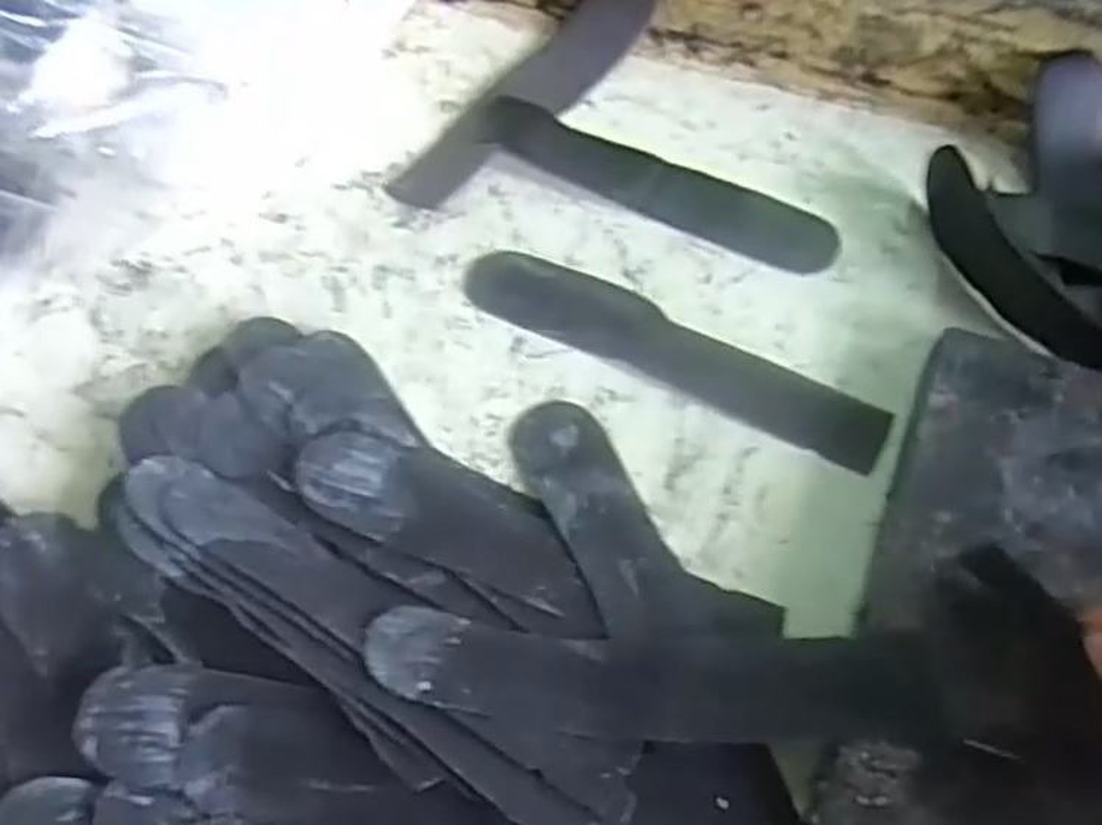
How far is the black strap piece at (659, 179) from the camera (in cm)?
45.5
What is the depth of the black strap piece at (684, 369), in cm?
41.1
